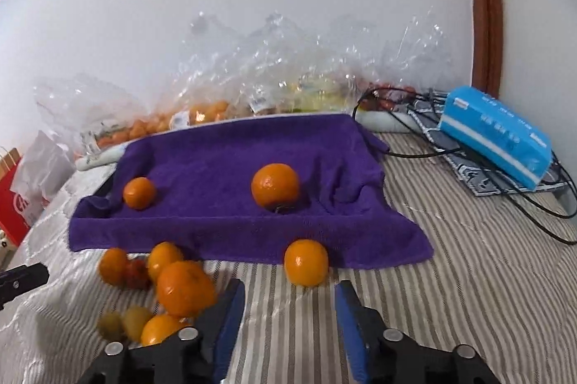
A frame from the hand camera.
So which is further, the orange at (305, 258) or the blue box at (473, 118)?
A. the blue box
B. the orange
A
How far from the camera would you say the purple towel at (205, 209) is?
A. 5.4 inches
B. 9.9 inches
B
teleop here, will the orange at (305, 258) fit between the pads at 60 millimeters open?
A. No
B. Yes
B
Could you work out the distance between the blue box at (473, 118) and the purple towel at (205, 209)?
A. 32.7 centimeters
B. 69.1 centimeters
A
